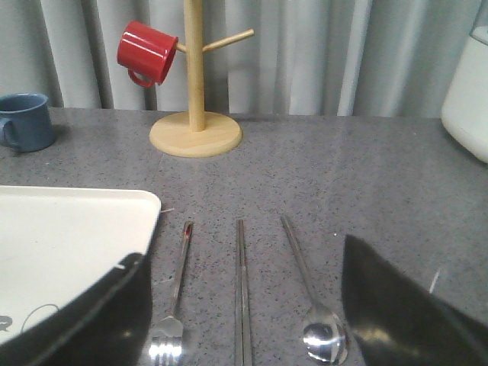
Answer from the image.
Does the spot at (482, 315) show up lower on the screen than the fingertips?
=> Yes.
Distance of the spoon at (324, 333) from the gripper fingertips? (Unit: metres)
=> Approximately 0.235 metres.
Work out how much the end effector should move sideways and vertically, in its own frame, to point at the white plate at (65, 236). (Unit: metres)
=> 0.193 metres to the left and 0.133 metres down.
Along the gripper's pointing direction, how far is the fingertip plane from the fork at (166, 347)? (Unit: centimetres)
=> Approximately 13.4 centimetres.
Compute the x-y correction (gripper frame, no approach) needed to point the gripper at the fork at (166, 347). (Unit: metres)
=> 0.063 metres to the left and 0.163 metres down.
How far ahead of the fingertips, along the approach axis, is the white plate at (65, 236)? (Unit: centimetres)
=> Approximately 25.5 centimetres.
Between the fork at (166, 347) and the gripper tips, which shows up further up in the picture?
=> The gripper tips.
